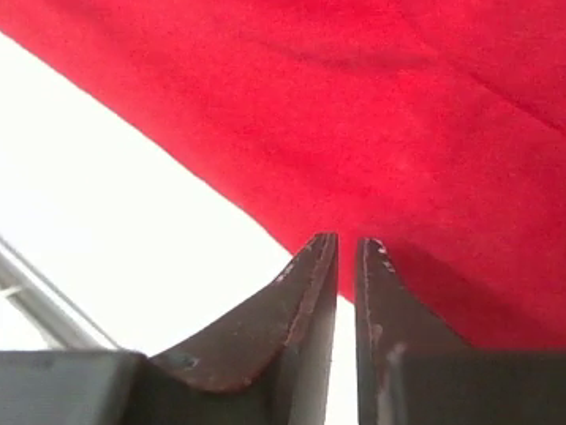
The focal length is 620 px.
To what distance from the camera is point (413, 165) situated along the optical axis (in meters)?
0.160

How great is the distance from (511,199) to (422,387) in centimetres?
11.6

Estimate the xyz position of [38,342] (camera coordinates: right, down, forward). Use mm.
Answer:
(-110, 59, 303)

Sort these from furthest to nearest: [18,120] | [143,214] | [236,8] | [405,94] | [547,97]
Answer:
[18,120]
[143,214]
[236,8]
[405,94]
[547,97]

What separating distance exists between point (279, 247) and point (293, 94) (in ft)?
0.163

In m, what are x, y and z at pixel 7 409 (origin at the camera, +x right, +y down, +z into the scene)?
(-0.014, 0.010, 0.035)

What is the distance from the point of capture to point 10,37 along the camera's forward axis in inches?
9.98

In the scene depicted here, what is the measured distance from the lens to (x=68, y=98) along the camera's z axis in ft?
0.822

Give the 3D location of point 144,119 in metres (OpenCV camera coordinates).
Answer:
(-0.047, -0.032, 0.220)

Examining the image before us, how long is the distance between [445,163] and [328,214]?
0.039 m

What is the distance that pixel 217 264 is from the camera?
21.7cm

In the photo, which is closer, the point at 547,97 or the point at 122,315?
the point at 547,97

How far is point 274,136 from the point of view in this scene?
18.5cm

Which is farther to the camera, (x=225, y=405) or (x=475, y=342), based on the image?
(x=475, y=342)

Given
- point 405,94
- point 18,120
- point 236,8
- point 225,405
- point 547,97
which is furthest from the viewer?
point 18,120

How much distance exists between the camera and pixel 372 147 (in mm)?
166

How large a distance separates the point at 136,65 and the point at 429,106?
0.107m

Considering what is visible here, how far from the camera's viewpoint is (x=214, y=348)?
0.085 metres

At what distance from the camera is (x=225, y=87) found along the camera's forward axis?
0.632 feet

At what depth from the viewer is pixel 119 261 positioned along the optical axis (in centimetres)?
25.1

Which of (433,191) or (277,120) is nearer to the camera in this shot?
(433,191)

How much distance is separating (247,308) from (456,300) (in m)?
0.080

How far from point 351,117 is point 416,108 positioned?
2.0cm
